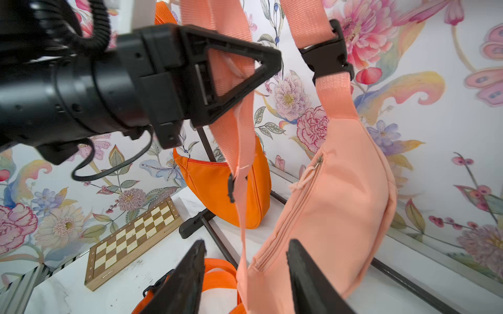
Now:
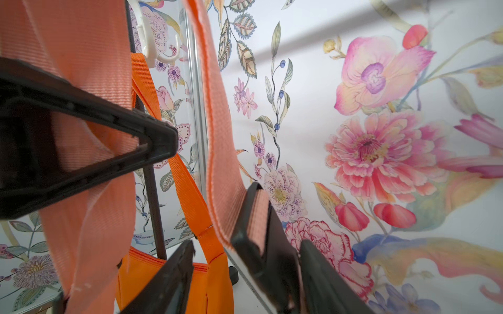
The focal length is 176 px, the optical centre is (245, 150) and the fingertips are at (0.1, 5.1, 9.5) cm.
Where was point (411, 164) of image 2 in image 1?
[376, 32]
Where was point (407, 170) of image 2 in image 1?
[374, 37]
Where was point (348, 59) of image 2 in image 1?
out of view
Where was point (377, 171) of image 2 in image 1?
[355, 47]
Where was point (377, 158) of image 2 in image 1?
[354, 36]
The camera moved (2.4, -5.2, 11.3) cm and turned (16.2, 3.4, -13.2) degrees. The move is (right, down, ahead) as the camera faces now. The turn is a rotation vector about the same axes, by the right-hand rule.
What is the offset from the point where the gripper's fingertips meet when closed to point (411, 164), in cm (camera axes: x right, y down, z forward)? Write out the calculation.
Same point in image 1: (376, 32)
Lens distortion: small
Corrected for the turn = (376, 32) rotated by (-16.2, -3.4, 13.2) degrees = (362, 122)
Parallax in x = 362 - 411 = -49 px
Pixels from centre = 362 - 245 = 117 px
Depth = (focal length · move right - pixels from centre · move ahead) / parallax = (176 · 2.4 - 117 · 11.3) / (-49) = (422.4 - 1322.1) / (-49) = -899.7 / (-49) = 18.4 cm
Right of the camera = (x - centre x) · depth / focal length = (411 - 245) · 18.4 / 176 = 17.4 cm
Down from the camera = (y - centre y) · depth / focal length = (164 - 150) · 18.4 / 176 = 1.5 cm
From the fingertips = (right, down, depth) - fingertips = (17.4, 1.5, 18.4) - (0.1, 5.1, 9.5) = (17.3, -3.6, 8.9) cm
Would the fingertips close on that exact spot? no
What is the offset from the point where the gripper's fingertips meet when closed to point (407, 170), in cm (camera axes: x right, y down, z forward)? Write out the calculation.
Same point in image 1: (374, 37)
Lens distortion: small
Corrected for the turn = (374, 37) rotated by (-16.2, -3.4, 13.2) degrees = (361, 126)
Parallax in x = 361 - 407 = -46 px
Pixels from centre = 361 - 245 = 116 px
Depth = (focal length · move right - pixels from centre · move ahead) / parallax = (176 · 2.4 - 116 · 11.3) / (-46) = (422.4 - 1310.8) / (-46) = -888.4 / (-46) = 19.3 cm
Right of the camera = (x - centre x) · depth / focal length = (407 - 245) · 19.3 / 176 = 17.8 cm
Down from the camera = (y - centre y) · depth / focal length = (170 - 150) · 19.3 / 176 = 2.2 cm
From the fingertips = (right, down, depth) - fingertips = (17.8, 2.2, 19.3) - (0.1, 5.1, 9.5) = (17.7, -2.9, 9.8) cm
Would the fingertips close on that exact spot? no
